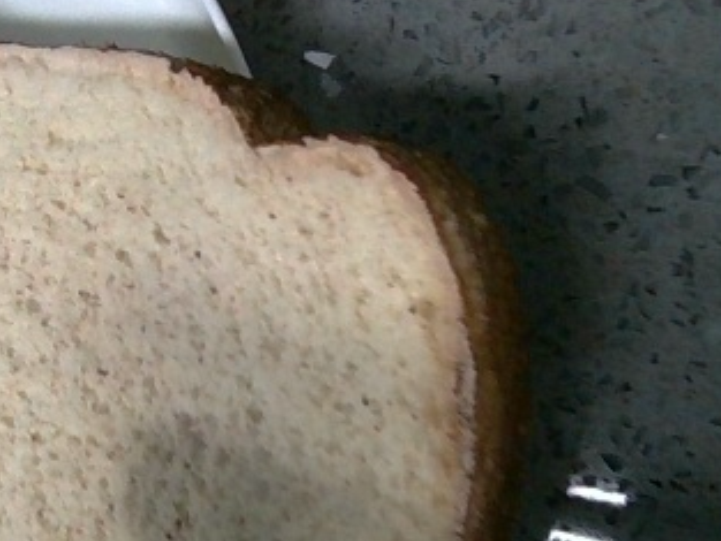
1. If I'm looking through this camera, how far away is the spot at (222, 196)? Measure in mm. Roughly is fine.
108 millimetres
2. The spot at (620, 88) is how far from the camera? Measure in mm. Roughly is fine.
127 millimetres
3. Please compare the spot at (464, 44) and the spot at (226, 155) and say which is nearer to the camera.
the spot at (226, 155)
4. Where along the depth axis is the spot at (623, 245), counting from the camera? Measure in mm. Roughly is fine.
127 millimetres
